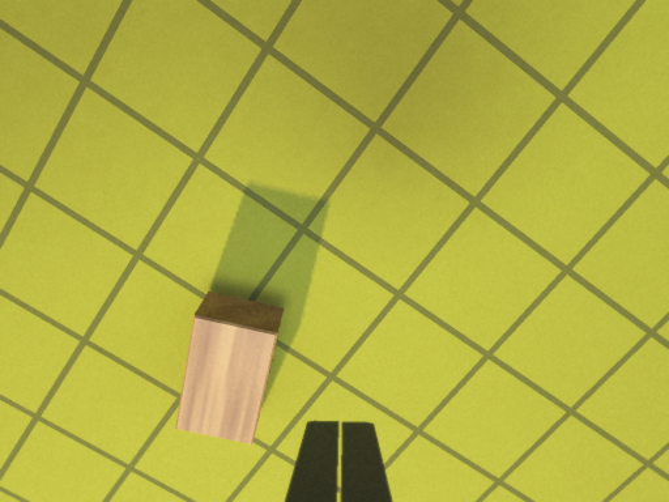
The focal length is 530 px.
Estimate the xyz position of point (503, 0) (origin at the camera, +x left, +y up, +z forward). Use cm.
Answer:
(-6.1, 9.1, 19.2)

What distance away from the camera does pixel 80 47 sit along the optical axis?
7.84 inches

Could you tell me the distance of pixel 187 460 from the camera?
0.854ft

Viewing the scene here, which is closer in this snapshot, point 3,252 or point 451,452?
point 3,252

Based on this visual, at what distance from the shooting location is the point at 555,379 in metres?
0.242

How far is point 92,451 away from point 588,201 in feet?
0.839

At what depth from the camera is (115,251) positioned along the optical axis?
22.5 centimetres

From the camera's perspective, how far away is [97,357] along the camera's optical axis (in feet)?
0.795

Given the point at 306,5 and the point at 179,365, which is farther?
the point at 179,365

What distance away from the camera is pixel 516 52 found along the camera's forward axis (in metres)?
0.197

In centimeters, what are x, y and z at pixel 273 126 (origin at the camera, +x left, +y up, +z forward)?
(2.4, 4.9, 20.7)

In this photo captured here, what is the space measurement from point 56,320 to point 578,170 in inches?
9.12

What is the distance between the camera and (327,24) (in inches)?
7.68

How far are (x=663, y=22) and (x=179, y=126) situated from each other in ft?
0.606

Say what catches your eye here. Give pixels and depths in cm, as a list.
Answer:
- block [228,366]: 21.4 cm

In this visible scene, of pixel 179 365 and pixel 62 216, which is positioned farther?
pixel 179 365

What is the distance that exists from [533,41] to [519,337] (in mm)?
123

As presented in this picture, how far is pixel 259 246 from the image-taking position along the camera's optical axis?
0.224m
